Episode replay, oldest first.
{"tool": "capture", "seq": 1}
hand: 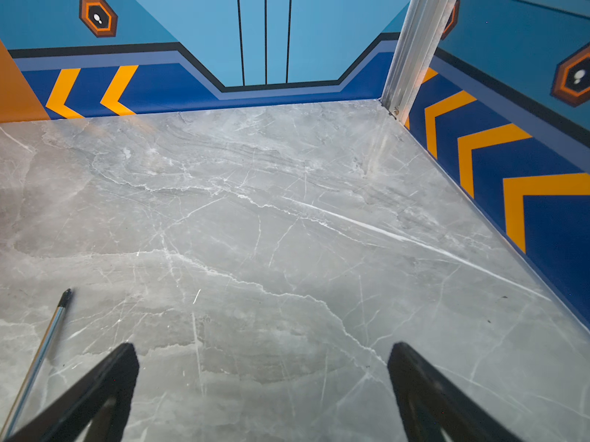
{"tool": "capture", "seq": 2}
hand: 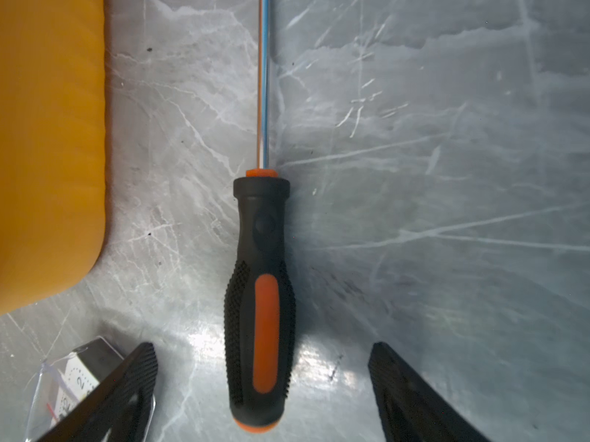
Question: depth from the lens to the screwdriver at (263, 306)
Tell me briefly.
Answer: Maybe 9.7 centimeters.

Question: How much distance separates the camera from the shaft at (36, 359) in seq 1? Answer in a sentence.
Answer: Its depth is about 15.0 centimeters.

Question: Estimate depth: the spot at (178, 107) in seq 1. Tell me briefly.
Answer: Estimated at 39.9 centimeters.

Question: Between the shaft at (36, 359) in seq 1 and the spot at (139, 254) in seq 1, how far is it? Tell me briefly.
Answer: Around 9.1 centimeters.

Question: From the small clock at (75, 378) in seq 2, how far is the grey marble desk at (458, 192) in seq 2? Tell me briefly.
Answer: roughly 20.8 centimeters

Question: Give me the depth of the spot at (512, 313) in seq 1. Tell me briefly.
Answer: Roughly 21.2 centimeters from the viewpoint.

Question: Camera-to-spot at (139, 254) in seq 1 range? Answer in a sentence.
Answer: The depth is 21.0 centimeters.

